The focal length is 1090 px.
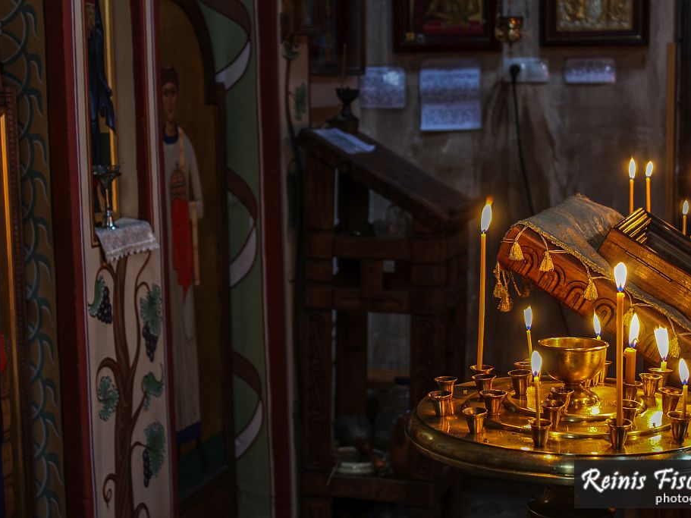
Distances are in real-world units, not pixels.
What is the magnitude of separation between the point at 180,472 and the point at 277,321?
0.74m

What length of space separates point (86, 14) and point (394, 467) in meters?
2.30

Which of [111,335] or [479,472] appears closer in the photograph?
[479,472]

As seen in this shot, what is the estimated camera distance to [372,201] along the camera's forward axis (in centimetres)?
628

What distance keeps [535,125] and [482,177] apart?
1.35 ft

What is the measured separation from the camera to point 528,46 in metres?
5.96

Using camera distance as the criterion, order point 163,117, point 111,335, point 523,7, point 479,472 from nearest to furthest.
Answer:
point 479,472 → point 111,335 → point 163,117 → point 523,7

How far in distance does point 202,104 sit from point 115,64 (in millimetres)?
923

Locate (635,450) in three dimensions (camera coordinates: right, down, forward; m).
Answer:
(0.55, 0.36, 2.06)

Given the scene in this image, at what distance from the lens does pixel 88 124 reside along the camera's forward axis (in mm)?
3229

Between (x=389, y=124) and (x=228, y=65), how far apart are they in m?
1.81

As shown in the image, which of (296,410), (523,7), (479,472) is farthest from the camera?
(523,7)

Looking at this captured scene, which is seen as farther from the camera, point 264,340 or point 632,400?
point 264,340

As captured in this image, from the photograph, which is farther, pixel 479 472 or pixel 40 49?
pixel 40 49

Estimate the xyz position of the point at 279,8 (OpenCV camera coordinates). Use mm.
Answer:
(-272, -1033, 4497)

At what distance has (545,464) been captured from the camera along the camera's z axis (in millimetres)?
2030

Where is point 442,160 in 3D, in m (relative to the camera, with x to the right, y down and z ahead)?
(0.55, -0.56, 6.13)

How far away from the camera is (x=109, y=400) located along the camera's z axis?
3.39m

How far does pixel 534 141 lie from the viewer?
6032 millimetres

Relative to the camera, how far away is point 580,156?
5.98m

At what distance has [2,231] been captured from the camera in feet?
9.99

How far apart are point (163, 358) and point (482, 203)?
6.76 ft

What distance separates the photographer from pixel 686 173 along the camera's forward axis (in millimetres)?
5762
